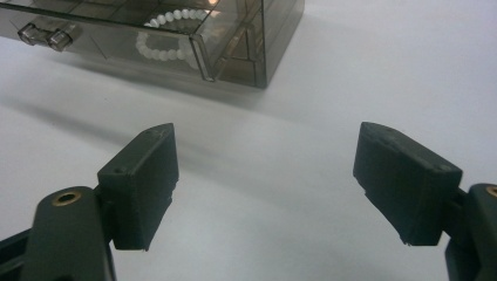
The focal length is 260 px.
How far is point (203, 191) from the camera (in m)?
0.180
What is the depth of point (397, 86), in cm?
21.9
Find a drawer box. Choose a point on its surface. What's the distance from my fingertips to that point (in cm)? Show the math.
Where the fingertips would meet: pixel (268, 155), depth ~ 11.2 cm
Drawer box: pixel (197, 40), depth ~ 11.9 cm
Forward = object depth - fingertip depth = 11.9 - 11.2 = 0.7 cm
Right of the fingertips ~ -3.2 cm
Down from the fingertips ~ -5.3 cm
Straight-line distance = sqrt(forward**2 + right**2 + down**2) = sqrt(0.7**2 + (-3.2)**2 + (-5.3)**2) = 6.2 cm
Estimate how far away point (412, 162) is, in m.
0.075
